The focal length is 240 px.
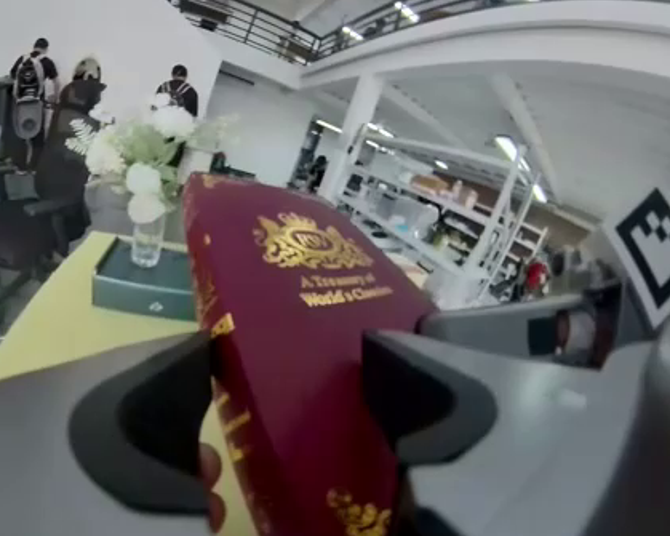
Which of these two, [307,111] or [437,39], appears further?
[307,111]

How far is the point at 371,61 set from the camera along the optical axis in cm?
241.4

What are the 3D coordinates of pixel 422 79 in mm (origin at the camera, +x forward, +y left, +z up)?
(2630, -1326, 2446)

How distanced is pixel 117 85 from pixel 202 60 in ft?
3.923

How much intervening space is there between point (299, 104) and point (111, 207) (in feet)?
17.230

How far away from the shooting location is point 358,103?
2.636m

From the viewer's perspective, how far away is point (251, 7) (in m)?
2.706

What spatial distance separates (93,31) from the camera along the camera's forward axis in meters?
1.037

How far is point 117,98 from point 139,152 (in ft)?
11.297

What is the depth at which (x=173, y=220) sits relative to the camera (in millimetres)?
2123

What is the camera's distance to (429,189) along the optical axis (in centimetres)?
199.3

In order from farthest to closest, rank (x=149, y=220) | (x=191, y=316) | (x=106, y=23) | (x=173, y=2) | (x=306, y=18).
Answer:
(x=306, y=18), (x=173, y=2), (x=106, y=23), (x=191, y=316), (x=149, y=220)

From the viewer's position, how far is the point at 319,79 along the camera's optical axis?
3.447 m

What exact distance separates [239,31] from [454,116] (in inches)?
181.65

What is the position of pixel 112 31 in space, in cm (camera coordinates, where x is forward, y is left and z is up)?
(118.6, 258.1, 276.7)

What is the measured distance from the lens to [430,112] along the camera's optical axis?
3.785 meters

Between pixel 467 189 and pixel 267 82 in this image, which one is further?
pixel 267 82

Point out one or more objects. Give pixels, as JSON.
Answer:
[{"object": "red book", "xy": [306, 298]}]
